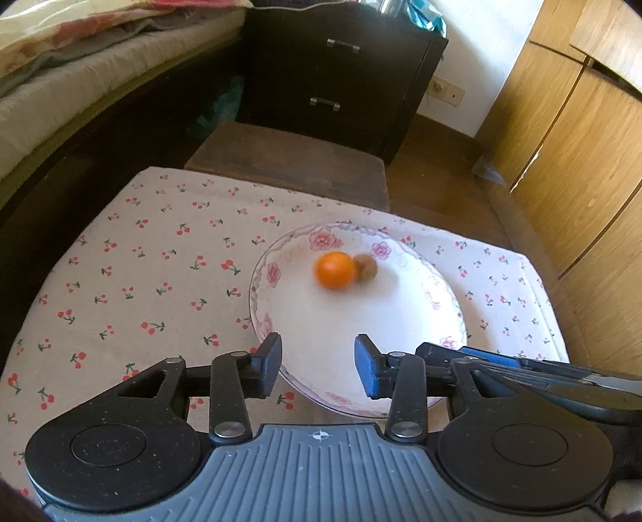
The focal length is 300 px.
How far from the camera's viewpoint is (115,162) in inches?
12.43

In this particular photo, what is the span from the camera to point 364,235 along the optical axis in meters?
0.297

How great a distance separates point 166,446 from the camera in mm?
50

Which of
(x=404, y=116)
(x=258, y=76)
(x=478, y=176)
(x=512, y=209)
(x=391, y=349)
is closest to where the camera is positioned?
(x=391, y=349)

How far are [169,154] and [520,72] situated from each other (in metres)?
1.332

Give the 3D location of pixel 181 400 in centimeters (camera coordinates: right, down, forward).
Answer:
(-4.1, 3.7, 7.6)

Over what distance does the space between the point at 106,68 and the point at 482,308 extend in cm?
52.6

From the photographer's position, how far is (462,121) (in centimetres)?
116.5

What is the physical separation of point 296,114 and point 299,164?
1.844 feet

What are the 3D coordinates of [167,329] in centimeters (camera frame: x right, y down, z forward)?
(-11.8, 4.4, 20.8)

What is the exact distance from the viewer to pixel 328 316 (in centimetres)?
25.3

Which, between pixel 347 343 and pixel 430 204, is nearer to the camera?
pixel 347 343

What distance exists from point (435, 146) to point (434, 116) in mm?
146

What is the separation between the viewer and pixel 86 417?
52mm

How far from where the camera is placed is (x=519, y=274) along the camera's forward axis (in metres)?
0.371

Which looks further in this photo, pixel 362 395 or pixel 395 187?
pixel 395 187

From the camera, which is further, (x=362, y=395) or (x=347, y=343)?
(x=347, y=343)

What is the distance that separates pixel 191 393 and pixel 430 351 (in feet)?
0.477

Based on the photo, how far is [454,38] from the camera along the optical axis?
0.873 meters

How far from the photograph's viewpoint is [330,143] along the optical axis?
46.3cm

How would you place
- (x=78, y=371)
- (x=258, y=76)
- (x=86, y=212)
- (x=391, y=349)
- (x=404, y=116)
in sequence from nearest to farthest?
(x=78, y=371)
(x=391, y=349)
(x=86, y=212)
(x=258, y=76)
(x=404, y=116)

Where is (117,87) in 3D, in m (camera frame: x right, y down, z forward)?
(-0.260, -0.236, 0.264)

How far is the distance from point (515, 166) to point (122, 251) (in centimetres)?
121.4
